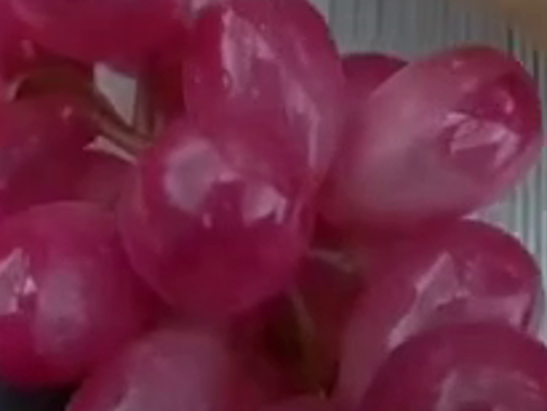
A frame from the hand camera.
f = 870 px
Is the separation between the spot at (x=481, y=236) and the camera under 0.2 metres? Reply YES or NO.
YES

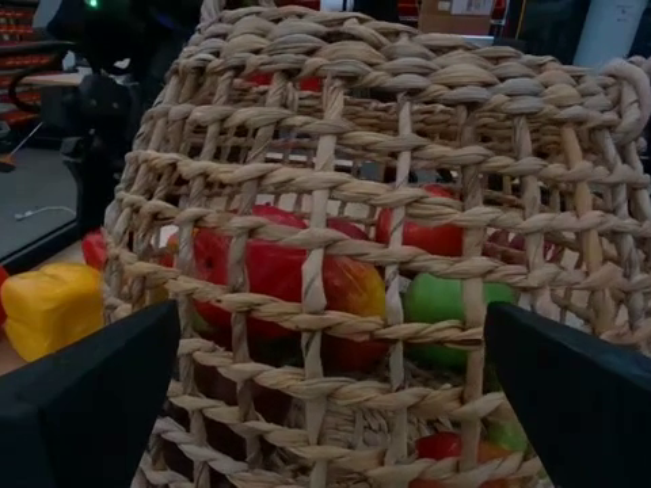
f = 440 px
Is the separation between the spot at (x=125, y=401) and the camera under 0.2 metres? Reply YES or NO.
YES

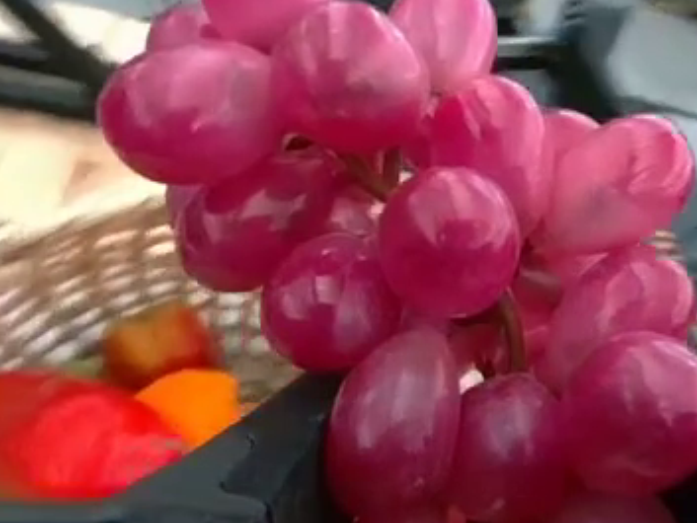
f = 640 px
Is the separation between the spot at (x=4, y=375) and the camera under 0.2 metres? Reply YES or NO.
NO

